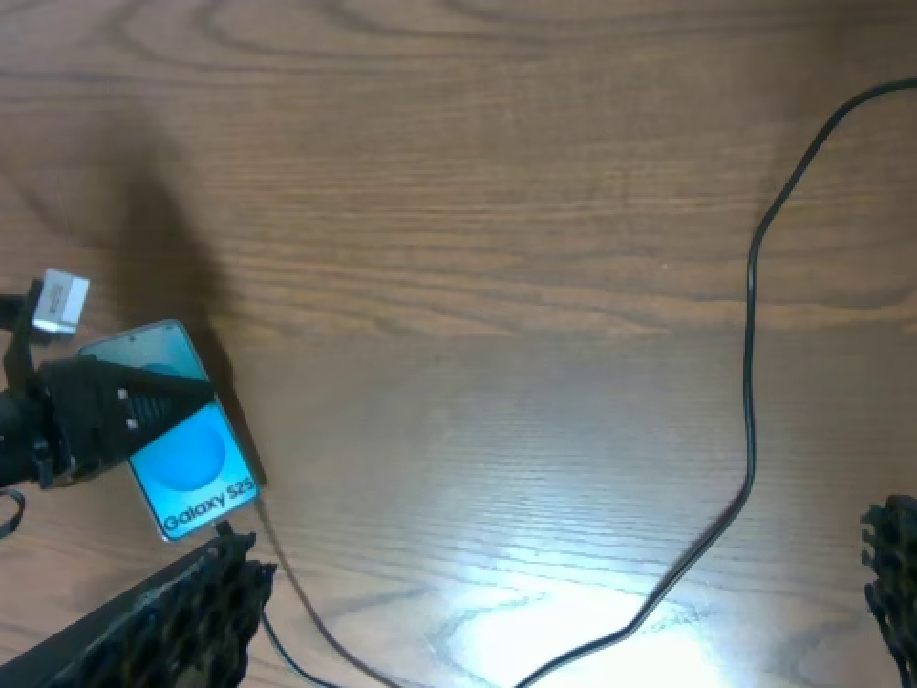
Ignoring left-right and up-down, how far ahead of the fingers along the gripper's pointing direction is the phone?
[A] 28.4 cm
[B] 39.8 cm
A

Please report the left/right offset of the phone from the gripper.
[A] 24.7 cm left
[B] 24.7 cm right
A

